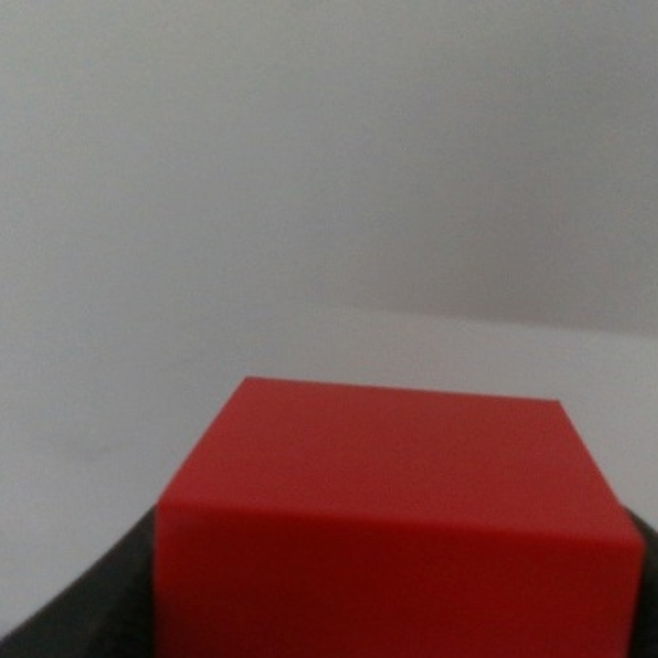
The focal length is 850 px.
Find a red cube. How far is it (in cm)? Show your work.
Position in the image: (398, 538)
Endpoints: (157, 527), (634, 527)
Span in pixels = 634 - 157 = 477 px
Physical span ≈ 5.4 cm
Distance = focal length * physical span / span in pixels = 850 * 5.4 / 477 = 9.6 cm
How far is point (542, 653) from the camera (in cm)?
9.1
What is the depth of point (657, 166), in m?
0.17
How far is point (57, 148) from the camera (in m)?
0.18
